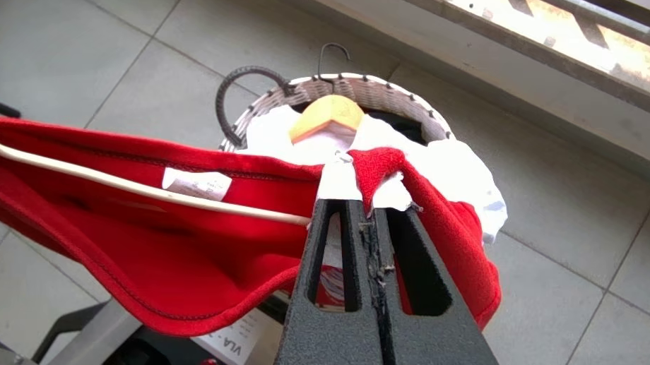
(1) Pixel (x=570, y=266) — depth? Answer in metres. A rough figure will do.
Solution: 0.90 metres
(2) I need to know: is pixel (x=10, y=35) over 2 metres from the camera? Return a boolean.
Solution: False
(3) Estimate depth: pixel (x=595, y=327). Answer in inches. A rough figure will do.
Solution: 34 inches
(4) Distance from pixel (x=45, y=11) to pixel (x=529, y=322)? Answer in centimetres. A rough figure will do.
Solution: 150 centimetres
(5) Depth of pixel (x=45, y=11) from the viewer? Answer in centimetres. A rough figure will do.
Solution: 133 centimetres
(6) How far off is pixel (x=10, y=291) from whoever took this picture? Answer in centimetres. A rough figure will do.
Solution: 111 centimetres
